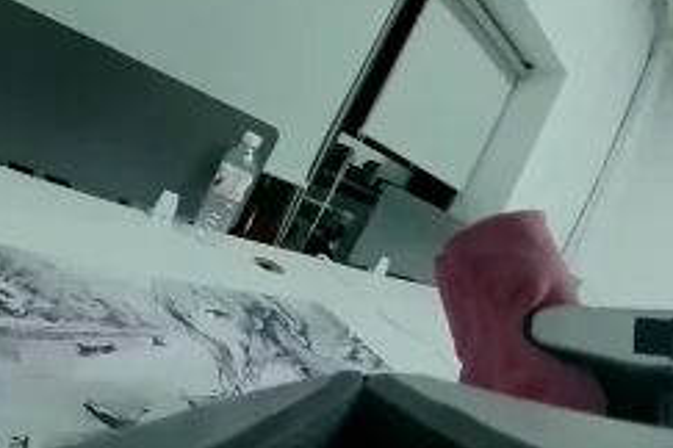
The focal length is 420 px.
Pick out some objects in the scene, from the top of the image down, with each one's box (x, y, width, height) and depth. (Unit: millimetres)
- clear plastic water bottle: [197, 133, 63, 105], 742 mm
- dark grey desk divider: [343, 185, 122, 100], 1202 mm

